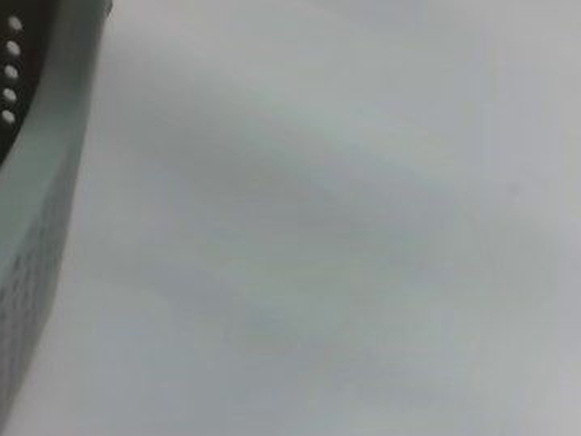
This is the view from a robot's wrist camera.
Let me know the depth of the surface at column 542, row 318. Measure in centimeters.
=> The surface at column 542, row 318 is at a depth of 40.9 centimeters.
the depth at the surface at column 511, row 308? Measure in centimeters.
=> In this image, the depth of the surface at column 511, row 308 is roughly 40.9 centimeters.
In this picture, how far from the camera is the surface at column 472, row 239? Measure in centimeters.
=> The distance from the camera to the surface at column 472, row 239 is 42.5 centimeters.
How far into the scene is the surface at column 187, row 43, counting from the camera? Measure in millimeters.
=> The depth of the surface at column 187, row 43 is 449 millimeters.
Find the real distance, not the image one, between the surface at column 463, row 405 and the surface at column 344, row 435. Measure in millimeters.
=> The surface at column 344, row 435 lies at a distance from the surface at column 463, row 405 of about 51 millimeters.
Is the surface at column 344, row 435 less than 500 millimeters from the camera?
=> yes
